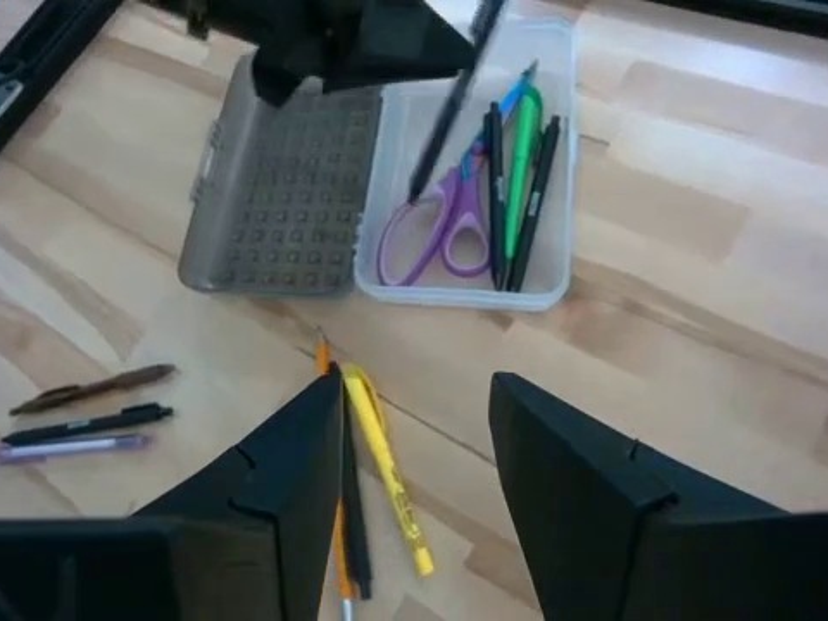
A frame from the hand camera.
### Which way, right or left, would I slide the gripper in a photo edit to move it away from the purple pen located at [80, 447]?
right

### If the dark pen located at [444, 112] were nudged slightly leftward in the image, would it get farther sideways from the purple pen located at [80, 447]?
no

